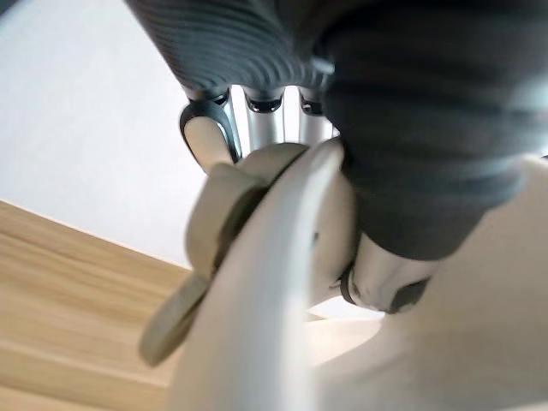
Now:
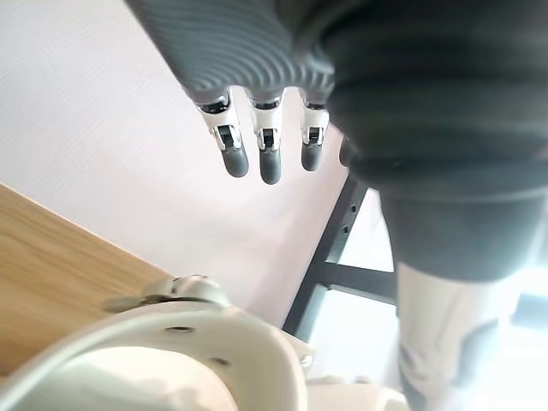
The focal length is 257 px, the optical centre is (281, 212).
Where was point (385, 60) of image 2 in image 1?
on the gripper
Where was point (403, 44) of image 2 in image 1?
on the gripper
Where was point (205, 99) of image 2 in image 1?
on the gripper
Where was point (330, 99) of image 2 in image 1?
on the gripper
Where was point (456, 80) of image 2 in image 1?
on the gripper
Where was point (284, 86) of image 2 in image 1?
on the gripper
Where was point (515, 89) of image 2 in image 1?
on the gripper
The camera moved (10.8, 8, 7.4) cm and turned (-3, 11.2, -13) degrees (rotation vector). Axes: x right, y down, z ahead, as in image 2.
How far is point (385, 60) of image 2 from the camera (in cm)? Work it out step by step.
Match in image 1: it moves with the camera, so can't triangulate
Depth by eye ≈ 4.8 cm
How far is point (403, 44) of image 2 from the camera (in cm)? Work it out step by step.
Match in image 1: it moves with the camera, so can't triangulate
Depth by eye ≈ 4.4 cm
